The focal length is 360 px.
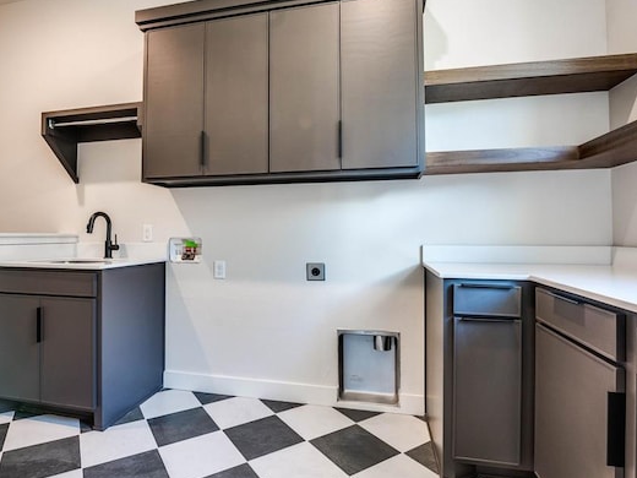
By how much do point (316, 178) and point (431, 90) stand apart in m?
0.75

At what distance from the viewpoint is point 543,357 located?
4.78 feet

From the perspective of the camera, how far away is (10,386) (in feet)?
6.44

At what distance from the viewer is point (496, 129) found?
2.07 meters

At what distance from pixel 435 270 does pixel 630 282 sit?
2.15 ft

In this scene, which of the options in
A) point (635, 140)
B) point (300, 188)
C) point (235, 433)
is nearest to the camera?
point (635, 140)

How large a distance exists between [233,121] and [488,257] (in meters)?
1.57

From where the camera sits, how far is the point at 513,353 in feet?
5.01

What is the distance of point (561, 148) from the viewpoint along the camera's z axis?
1.83 m

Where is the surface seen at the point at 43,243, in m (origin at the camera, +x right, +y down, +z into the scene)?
(-1.84, 0.03, 2.28)

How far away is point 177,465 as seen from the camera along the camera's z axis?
1606 mm

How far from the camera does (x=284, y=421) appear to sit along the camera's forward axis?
2034 millimetres

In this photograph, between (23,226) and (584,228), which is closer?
(584,228)

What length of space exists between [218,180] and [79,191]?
1282mm

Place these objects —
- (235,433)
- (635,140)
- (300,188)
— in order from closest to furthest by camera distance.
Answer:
1. (635,140)
2. (235,433)
3. (300,188)

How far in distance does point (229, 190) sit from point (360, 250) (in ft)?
3.02

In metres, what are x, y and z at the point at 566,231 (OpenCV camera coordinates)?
(1.31, -0.05, 2.03)

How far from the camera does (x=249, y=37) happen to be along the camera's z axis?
1.91 meters

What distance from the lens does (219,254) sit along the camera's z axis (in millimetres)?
2349

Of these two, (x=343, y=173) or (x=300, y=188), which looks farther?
(x=300, y=188)

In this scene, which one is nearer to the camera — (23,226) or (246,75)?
(246,75)

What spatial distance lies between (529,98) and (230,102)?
1.62 m

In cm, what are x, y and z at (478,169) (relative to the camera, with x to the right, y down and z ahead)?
(84, -37, 197)
